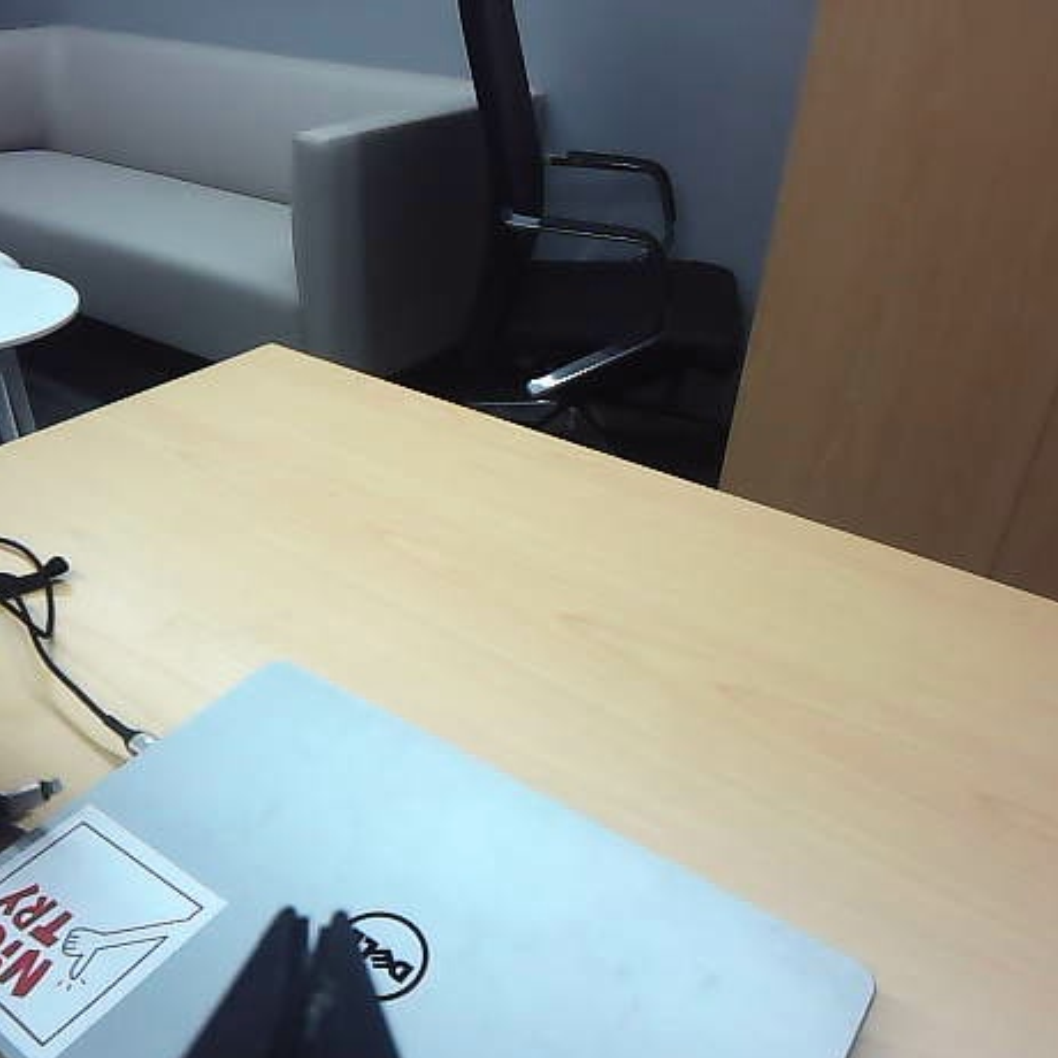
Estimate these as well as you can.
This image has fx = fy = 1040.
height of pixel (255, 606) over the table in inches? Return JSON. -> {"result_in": 0.0}
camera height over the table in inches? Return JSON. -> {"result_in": 14.6}
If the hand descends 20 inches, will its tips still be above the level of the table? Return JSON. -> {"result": false}
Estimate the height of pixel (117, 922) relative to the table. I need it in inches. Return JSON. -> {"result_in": 0.8}
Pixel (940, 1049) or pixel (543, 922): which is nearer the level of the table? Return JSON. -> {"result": "pixel (940, 1049)"}
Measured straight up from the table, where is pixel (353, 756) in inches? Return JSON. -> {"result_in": 0.8}
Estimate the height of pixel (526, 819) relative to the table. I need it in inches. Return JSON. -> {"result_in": 0.8}
